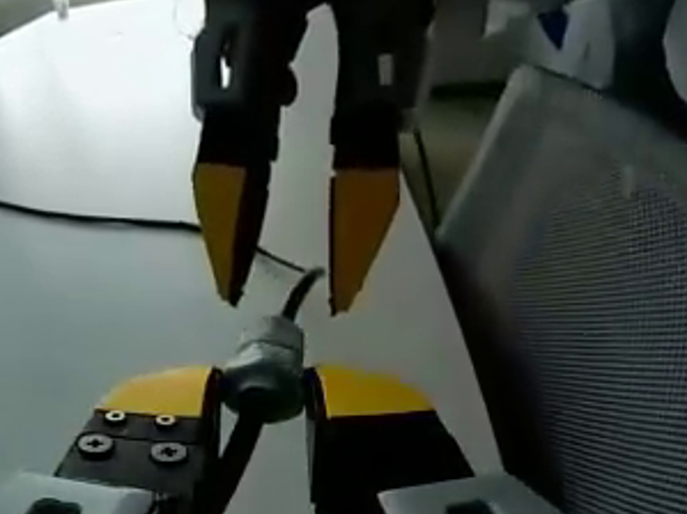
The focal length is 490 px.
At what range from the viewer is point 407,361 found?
0.32 meters

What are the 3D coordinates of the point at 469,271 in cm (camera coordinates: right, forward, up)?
(9.8, 37.1, -1.4)

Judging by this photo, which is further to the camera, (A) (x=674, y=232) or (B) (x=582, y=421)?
(B) (x=582, y=421)

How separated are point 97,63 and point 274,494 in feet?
3.28

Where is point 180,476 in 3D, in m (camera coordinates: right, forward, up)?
(-0.025, 0.073, -0.038)

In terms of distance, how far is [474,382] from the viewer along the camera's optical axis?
11.99 inches

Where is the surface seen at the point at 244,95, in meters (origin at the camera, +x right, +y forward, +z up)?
(-0.035, 0.163, 0.057)

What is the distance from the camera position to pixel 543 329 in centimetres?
28.4

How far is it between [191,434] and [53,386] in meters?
0.27

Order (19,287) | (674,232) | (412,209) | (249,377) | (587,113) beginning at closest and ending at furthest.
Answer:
(249,377)
(674,232)
(587,113)
(19,287)
(412,209)

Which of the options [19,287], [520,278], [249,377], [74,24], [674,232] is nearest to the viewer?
[249,377]

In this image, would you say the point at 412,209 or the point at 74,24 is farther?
the point at 74,24

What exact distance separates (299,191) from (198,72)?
32.1 centimetres

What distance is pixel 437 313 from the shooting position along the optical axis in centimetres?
35.5

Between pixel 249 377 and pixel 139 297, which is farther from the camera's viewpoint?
pixel 139 297

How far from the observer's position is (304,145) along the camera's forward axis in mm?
563

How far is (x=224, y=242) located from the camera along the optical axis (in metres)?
0.16

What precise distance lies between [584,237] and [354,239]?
0.18 m

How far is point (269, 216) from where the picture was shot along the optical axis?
0.45 metres

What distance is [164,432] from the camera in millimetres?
83

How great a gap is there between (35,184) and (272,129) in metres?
0.48

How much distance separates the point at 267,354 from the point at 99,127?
25.39 inches

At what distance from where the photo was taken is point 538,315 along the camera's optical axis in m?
0.29
